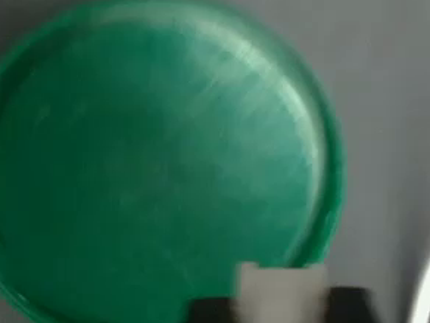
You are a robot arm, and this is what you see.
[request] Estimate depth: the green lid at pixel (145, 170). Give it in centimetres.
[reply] That's 20.6 cm.
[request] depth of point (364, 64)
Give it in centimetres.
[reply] Estimated at 20.5 cm.
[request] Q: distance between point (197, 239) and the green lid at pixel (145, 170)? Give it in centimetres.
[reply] Somewhere around 2.1 cm.
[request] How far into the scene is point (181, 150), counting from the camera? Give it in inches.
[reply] 8.1 in.
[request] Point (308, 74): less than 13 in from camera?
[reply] yep
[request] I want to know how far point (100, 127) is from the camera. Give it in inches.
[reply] 8.0 in or so.
